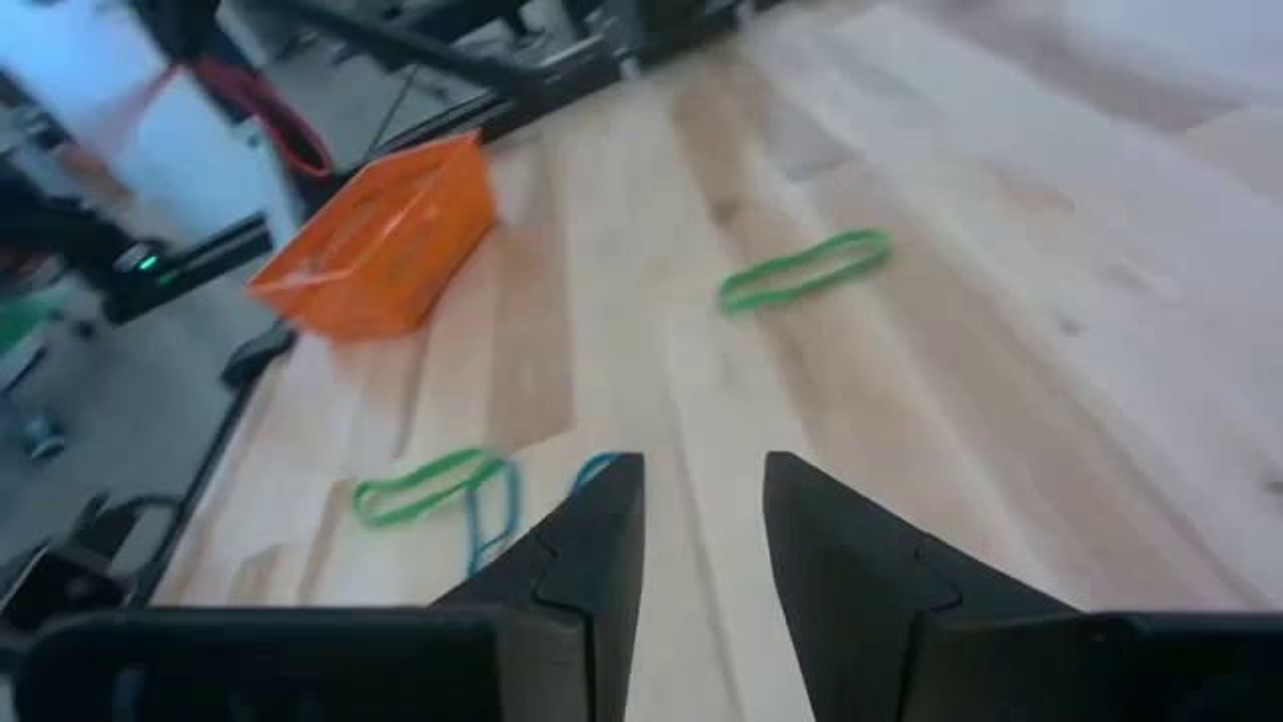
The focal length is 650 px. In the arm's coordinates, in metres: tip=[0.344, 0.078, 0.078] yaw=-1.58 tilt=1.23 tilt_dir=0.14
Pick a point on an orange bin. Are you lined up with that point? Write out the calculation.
Orange bin: pixel (353, 281)
Where the gripper would land if lowered vertically: (819, 693)
Offset right in the image ≈ -0.203 m
Offset up in the image ≈ 0.229 m
Image right, in the arm's axes = (cos(yaw), sin(yaw)) = (cos(-1.58), sin(-1.58)) = (-0.009, -1.000)
Image up, in the arm's axes = (-sin(yaw), cos(yaw)) = (1.000, -0.009)
Move = offset right · image right + offset up · image up = -0.203 · (-0.009, -1.000) + 0.229 · (1.000, -0.009) = (0.231, 0.201) m
New position = tip + move = (0.344, 0.078) + (0.231, 0.201) = (0.575, 0.279) m
Length of the move = √(0.231² + 0.201²) = 0.306 m
Lined up (within 0.02 m)? 0.306 ≥ 0.02, so no
